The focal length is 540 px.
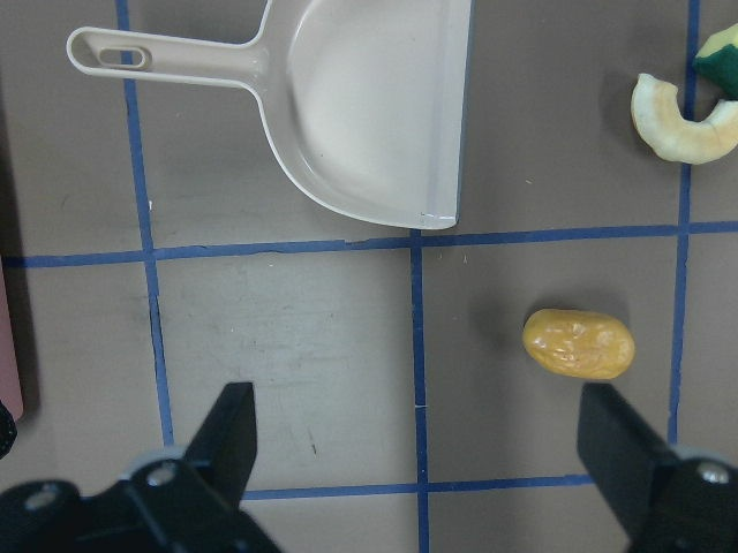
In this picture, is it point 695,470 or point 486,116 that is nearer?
point 695,470

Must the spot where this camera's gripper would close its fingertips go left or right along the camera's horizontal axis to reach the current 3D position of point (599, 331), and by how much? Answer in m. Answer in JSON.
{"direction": "right", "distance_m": 0.169}

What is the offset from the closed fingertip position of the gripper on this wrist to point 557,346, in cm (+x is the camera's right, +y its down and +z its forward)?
(13.5, 2.0, 28.1)

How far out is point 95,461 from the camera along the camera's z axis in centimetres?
50.5

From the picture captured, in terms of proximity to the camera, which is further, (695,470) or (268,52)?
(268,52)

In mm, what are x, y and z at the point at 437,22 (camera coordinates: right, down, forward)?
(49, -208, 444)

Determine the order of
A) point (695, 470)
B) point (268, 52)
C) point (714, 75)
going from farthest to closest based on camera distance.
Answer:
point (714, 75) > point (268, 52) > point (695, 470)

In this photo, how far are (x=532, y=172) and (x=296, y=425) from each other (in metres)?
0.313

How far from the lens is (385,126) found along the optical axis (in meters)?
0.457

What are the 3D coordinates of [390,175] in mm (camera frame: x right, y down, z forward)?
(10, -85, 463)

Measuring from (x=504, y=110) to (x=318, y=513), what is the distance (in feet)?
1.342

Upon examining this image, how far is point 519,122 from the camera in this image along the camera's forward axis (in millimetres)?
462

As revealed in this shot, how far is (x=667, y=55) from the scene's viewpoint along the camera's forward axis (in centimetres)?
45.6

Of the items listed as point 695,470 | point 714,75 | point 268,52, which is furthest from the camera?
point 714,75

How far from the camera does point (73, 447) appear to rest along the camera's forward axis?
503 millimetres

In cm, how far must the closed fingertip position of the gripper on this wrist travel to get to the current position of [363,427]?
36.1

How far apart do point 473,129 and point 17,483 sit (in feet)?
1.754

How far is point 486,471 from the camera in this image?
0.512m

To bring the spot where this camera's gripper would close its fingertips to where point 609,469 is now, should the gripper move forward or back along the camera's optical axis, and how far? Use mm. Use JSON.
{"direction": "back", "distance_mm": 34}

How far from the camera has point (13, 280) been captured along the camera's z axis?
1.567 feet

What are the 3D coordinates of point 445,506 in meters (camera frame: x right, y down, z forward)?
(0.064, 0.223, 0.517)

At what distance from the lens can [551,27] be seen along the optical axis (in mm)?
450

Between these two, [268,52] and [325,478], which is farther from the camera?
[325,478]

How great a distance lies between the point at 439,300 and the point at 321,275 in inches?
4.28

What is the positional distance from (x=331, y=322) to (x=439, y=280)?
0.343ft

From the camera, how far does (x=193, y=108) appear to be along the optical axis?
1.501 feet

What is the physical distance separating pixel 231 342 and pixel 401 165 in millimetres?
220
